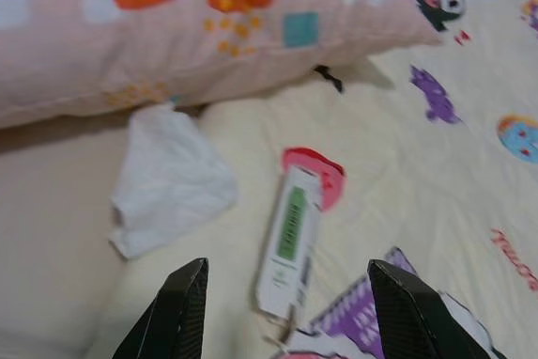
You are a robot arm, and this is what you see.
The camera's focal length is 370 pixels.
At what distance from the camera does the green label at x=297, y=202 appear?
32.4 cm
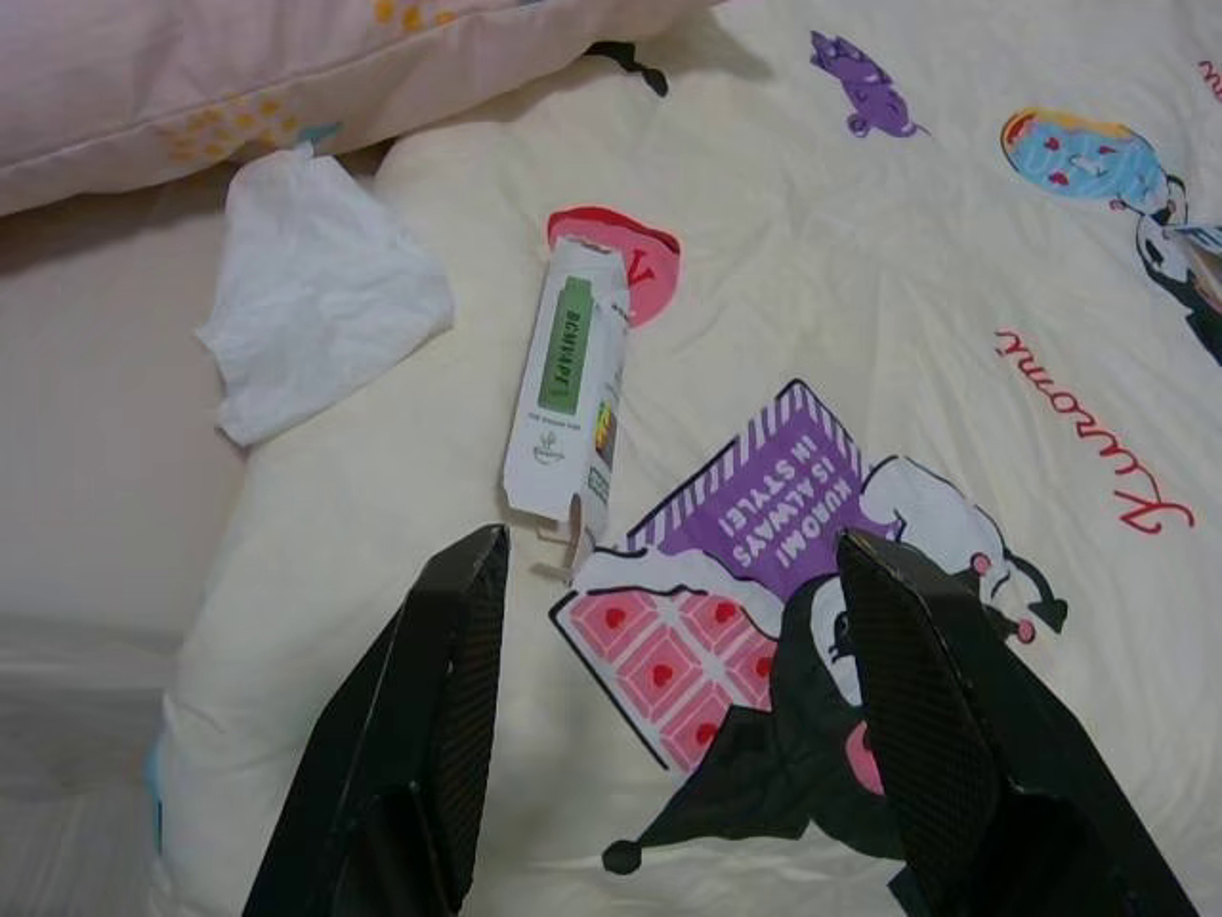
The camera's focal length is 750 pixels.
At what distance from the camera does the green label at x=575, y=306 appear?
33.2 cm
